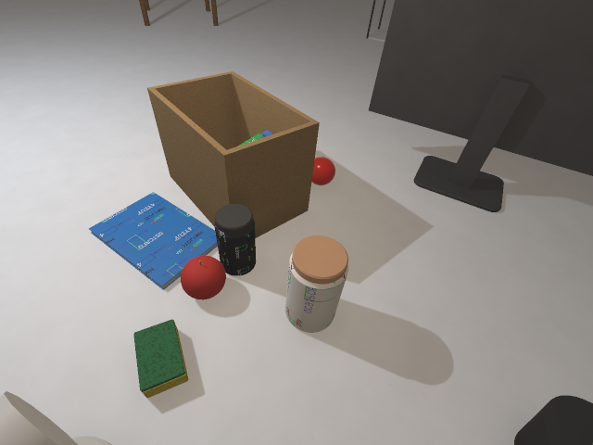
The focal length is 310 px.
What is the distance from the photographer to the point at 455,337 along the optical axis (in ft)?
1.708

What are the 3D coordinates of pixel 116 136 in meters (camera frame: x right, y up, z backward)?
(-0.522, 0.248, -0.893)

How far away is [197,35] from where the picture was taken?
167.1cm

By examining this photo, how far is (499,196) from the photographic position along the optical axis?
0.802 meters

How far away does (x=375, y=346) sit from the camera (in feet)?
1.642

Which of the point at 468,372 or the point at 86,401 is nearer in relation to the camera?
the point at 86,401

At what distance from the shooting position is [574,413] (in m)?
0.365

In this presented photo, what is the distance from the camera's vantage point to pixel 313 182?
776 mm

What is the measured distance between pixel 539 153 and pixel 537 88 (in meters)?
0.149

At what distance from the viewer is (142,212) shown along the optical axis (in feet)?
2.173

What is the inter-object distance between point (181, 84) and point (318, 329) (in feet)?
1.852

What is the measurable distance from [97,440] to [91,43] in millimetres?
1726

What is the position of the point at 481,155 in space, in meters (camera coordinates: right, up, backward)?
(0.449, 0.163, -0.750)

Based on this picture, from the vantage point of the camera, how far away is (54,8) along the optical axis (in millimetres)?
1859

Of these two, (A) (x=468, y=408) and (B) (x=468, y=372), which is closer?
(A) (x=468, y=408)

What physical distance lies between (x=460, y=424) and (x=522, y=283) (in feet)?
1.080

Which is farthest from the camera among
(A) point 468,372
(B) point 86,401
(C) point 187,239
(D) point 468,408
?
(C) point 187,239

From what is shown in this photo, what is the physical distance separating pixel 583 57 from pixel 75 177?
3.648ft

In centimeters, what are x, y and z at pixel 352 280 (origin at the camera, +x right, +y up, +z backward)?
(10.7, -11.1, -59.0)

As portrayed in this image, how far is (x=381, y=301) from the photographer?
56.1 cm

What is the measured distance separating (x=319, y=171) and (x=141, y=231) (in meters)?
0.415

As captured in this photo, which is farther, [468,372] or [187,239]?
[187,239]

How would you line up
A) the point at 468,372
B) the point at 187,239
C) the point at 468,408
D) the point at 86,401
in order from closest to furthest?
the point at 86,401, the point at 468,408, the point at 468,372, the point at 187,239
